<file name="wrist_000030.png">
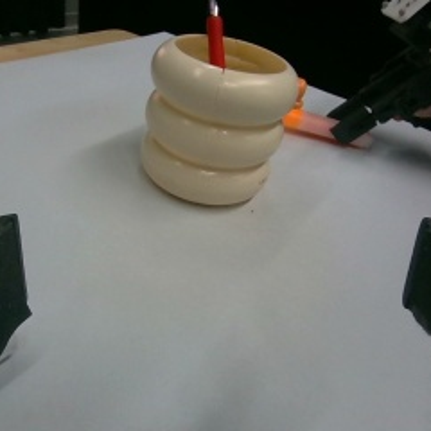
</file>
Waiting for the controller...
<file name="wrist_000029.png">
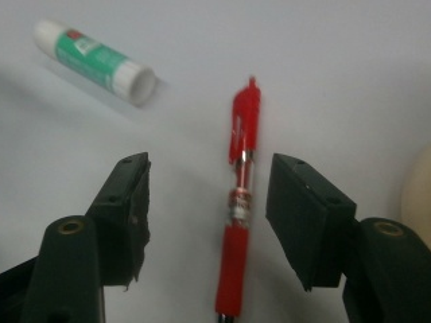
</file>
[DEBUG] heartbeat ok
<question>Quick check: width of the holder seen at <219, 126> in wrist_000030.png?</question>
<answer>approx. 9.5 cm</answer>
